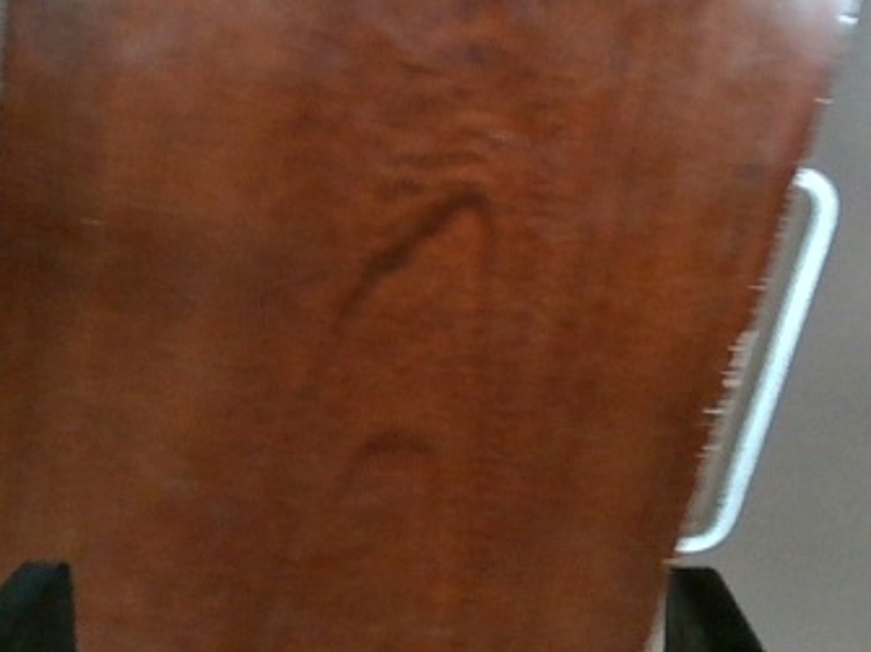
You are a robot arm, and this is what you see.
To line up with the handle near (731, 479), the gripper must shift right.
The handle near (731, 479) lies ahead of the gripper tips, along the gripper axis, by 39.7 cm.
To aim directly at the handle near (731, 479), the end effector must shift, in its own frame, down.
